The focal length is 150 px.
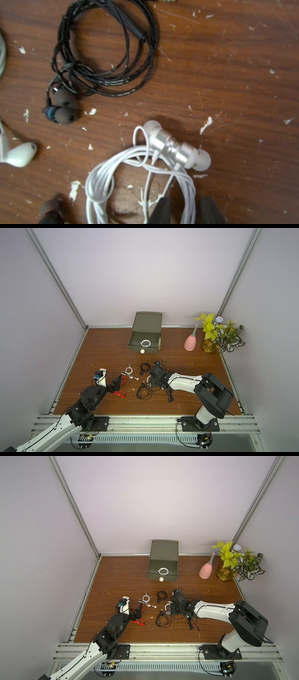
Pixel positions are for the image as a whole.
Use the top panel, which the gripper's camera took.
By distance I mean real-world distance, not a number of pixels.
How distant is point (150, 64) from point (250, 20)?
75 millimetres

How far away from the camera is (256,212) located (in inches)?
3.13

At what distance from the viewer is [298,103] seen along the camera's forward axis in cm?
8.0

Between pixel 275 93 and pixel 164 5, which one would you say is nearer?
pixel 275 93

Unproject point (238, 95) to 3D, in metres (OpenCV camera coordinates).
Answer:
(0.060, -0.011, 0.092)

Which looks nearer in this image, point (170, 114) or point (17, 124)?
point (170, 114)

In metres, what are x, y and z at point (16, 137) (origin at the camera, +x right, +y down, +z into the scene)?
(-0.106, 0.021, 0.146)

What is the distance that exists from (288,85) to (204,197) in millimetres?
87

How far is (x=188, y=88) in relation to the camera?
104 mm

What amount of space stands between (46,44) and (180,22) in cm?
11.3

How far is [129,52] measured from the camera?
124 mm

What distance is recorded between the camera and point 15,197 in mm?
139

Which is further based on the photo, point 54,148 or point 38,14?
point 38,14

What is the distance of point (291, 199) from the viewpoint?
2.92 inches

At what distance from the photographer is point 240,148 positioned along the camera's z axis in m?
0.088

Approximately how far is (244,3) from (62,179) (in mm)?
181

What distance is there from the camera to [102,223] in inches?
4.08
